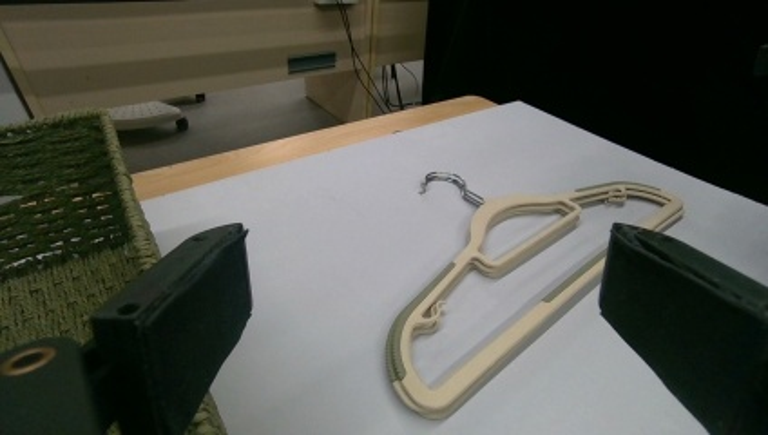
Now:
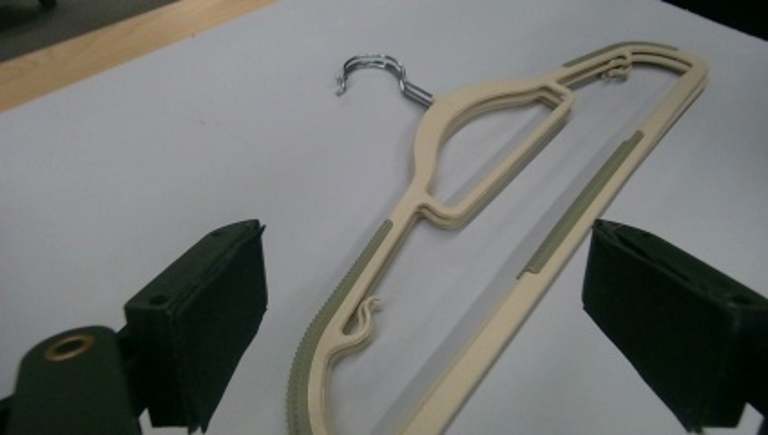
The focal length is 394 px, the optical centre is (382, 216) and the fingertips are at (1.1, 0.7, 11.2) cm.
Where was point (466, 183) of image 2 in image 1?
[504, 252]
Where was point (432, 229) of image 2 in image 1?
[479, 276]
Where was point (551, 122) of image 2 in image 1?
[565, 221]
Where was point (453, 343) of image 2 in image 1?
[492, 338]
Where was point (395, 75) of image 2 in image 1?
[459, 186]
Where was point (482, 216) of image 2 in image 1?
[514, 273]
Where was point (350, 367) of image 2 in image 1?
[424, 341]
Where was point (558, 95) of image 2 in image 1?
[571, 208]
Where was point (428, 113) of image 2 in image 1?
[480, 208]
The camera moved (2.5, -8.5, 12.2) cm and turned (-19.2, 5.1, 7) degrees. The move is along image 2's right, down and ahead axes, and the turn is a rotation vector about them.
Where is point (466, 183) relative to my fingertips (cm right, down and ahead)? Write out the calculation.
Match in image 1: (504, 252)
Lens distortion: small
With the camera's turn undone = (504, 252) rotated by (19.2, -5.1, -7) degrees = (465, 105)
Parallax in y = 105 − 183 = -78 px
Pixels from centre = 105 − 216 = -111 px
Depth = (focal length × move down − pixels from centre × move ahead) / parallax = (394 × (-8.5) − (-111) × 12.2) / (-78) = (-3349 − (-1354.2)) / (-78) = -1994.8 / (-78) = 25.6 cm
Right of the camera = (x − centre x) × depth / focal length = (466 − 382) × 25.6 / 394 = 5.5 cm
Down from the camera = (y − centre y) × depth / focal length = (183 − 216) × 25.6 / 394 = -2.1 cm
From the fingertips = (right, down, depth) − fingertips = (5.5, -2.1, 25.6) − (1.1, 0.7, 11.2) = (4.4, -2.8, 14.4) cm
Between the fingers? no
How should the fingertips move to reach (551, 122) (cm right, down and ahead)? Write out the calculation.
Match in image 1: (565, 221)
Lens distortion: small
With the camera's turn undone = (565, 221) rotated by (19.2, -5.1, -7) degrees = (525, 66)
Parallax in y = 66 − 122 = -56 px
Pixels from centre = 66 − 216 = -150 px
Depth = (focal length × move down − pixels from centre × move ahead) / parallax = (394 × (-8.5) − (-150) × 12.2) / (-56) = (-3349 − (-1830)) / (-56) = -1519 / (-56) = 27.1 cm
Right of the camera = (x − centre x) × depth / focal length = (551 − 382) × 27.1 / 394 = 11.6 cm
Down from the camera = (y − centre y) × depth / focal length = (122 − 216) × 27.1 / 394 = -6.5 cm
From the fingertips = (right, down, depth) − fingertips = (11.6, -6.5, 27.1) − (1.1, 0.7, 11.2) = (10.5, -7.2, 15.9) cm
Between the fingers? no
